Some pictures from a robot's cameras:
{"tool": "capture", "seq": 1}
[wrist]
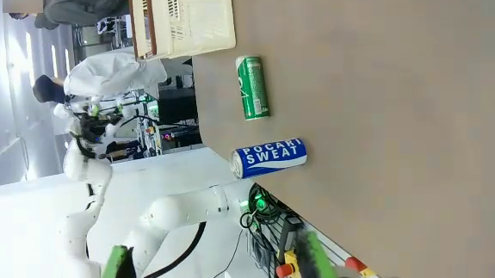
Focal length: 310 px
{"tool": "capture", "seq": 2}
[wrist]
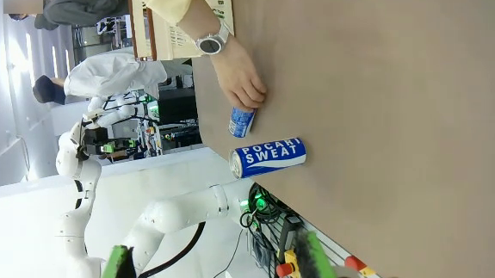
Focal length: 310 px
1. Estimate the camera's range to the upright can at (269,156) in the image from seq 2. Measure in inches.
20.2 in.
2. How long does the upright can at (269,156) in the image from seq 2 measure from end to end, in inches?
5.4 in.
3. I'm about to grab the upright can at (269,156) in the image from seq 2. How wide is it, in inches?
1.9 in.
